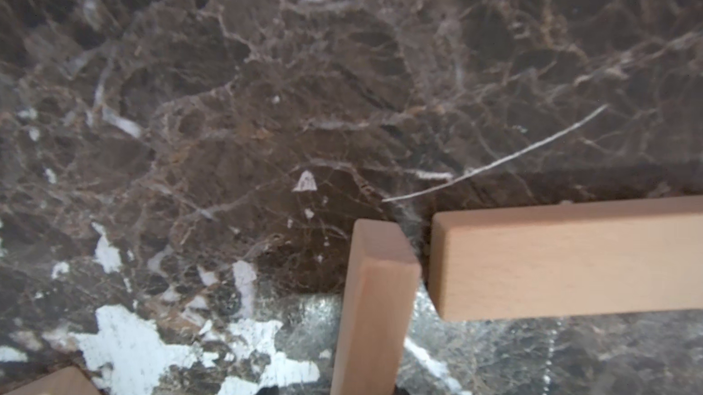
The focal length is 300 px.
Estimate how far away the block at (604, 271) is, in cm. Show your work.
Real size: about 3.1 cm
Opposite edges: (600, 202), (607, 313)
Apparent size = sqrt((607 - 600)^2 + (313 - 202)^2) = 111 px
Distance = focal length * real size / apparent size = 300 * 3.1 / 111 = 8.4 cm
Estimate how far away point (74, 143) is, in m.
0.09
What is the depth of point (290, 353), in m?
0.12
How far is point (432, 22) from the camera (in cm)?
7.9
